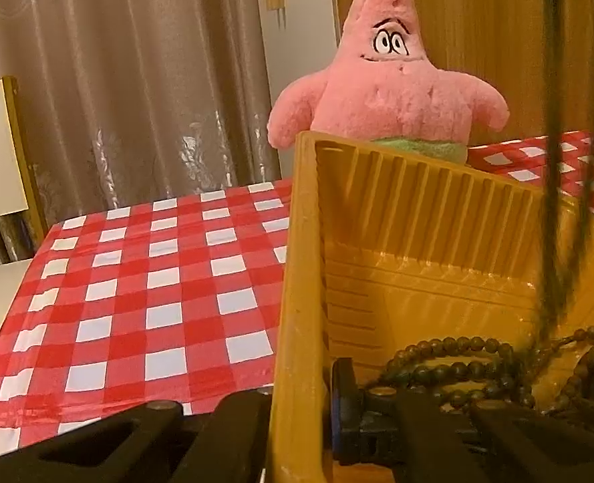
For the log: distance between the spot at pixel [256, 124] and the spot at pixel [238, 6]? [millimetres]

336 mm

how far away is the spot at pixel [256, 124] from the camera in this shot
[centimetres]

136.4 cm

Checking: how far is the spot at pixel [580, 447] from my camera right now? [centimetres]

6.5 cm

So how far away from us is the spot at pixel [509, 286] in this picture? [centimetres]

32.0 cm

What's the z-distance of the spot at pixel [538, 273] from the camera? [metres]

0.315 m

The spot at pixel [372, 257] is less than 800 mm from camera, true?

Yep

